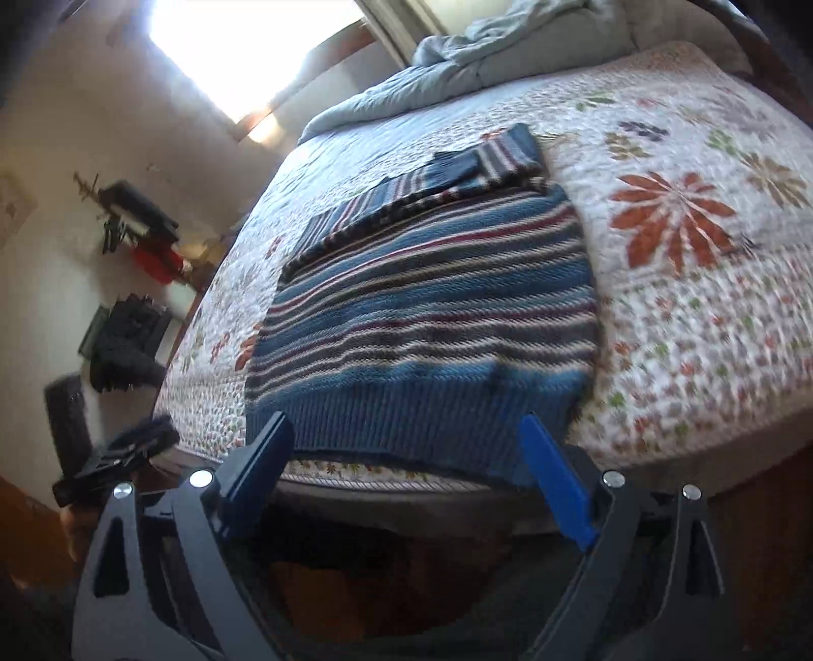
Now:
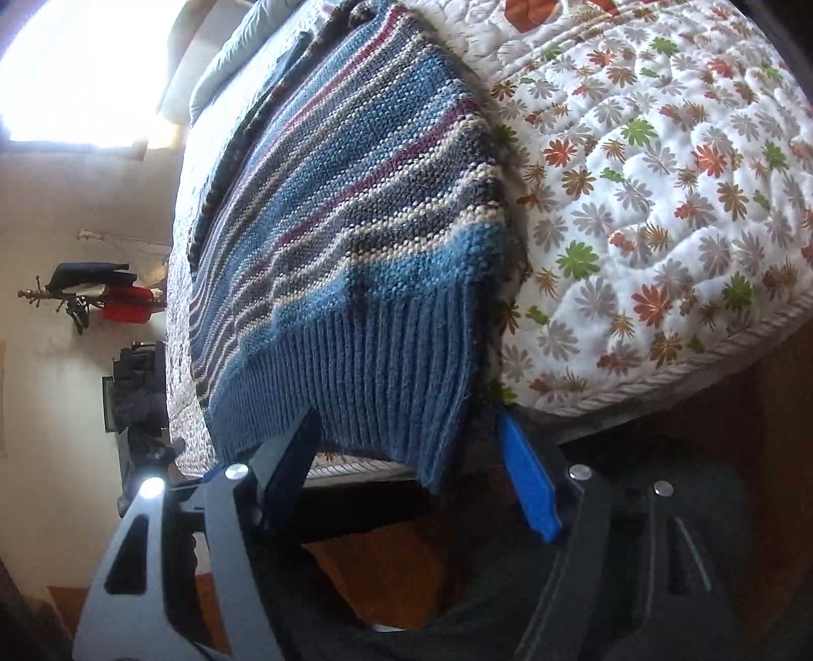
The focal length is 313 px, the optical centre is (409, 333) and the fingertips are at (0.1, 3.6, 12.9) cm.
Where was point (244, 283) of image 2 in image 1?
[372, 328]
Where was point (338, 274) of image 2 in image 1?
[478, 361]
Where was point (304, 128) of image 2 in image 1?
[474, 250]
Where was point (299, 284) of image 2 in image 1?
[436, 353]
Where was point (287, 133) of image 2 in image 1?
[457, 244]
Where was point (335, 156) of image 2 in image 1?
[496, 286]
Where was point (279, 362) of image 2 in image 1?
[394, 399]
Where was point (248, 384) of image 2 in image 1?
[337, 402]
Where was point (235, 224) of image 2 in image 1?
[377, 279]
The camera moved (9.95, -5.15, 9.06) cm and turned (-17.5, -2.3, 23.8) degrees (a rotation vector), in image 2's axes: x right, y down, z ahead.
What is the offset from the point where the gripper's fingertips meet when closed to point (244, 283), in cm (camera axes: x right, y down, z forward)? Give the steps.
Same point in image 1: (372, 328)
Lens distortion: too large to triangulate
Estimated depth ≈ 25.2 cm
Right of the camera ≈ -14.9 cm
Down from the camera ≈ -4.5 cm
From the fingertips = (right, down, depth) − fingertips = (-14.9, -4.5, 25.2) − (0.1, 3.6, 12.9) = (-15.0, -8.1, 12.3) cm
Would closing now pinch that exact spot? no
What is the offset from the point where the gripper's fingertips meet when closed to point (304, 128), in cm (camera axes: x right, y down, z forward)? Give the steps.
Same point in image 1: (474, 250)
Lens distortion: too large to triangulate
Estimated depth ≈ 18.6 cm
Right of the camera ≈ -7.8 cm
Down from the camera ≈ -15.2 cm
From the fingertips = (right, down, depth) − fingertips = (-7.8, -15.2, 18.6) − (0.1, 3.6, 12.9) = (-7.9, -18.8, 5.7) cm
Would closing now pinch that exact spot? no
